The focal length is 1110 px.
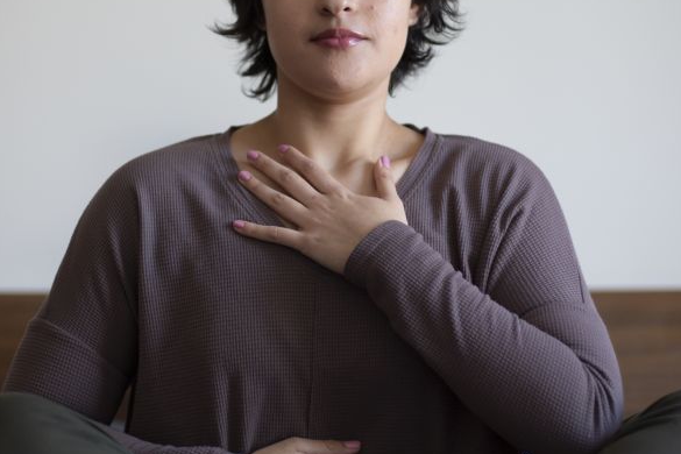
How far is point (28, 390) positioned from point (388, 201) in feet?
1.50

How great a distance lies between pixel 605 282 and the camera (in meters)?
2.43

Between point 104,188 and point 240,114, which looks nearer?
point 104,188

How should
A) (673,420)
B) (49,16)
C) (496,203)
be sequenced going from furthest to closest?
(49,16)
(496,203)
(673,420)

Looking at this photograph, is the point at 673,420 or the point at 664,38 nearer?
the point at 673,420

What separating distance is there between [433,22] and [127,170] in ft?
1.62

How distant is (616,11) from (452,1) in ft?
3.17

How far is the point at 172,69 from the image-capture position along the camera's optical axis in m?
2.34

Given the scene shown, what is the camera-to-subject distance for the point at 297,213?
1.31m

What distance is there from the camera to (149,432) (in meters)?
1.30

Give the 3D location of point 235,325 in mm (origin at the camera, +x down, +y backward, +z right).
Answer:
(112, -1271, -119)

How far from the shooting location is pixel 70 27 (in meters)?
2.31

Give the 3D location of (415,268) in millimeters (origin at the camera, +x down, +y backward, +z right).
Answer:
(44, -1203, 80)

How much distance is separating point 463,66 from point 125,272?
130 cm

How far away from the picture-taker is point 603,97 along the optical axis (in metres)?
2.43

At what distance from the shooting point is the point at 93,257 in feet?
4.28

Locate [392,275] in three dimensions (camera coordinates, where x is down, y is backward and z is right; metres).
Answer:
(0.05, -1.20, 0.06)

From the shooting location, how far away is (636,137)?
2.44 metres

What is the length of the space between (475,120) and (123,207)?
1.24 m

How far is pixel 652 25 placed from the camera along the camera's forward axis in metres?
2.44

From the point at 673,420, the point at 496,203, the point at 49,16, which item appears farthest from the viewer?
the point at 49,16

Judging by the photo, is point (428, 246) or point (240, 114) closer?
point (428, 246)

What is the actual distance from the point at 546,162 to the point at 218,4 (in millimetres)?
792
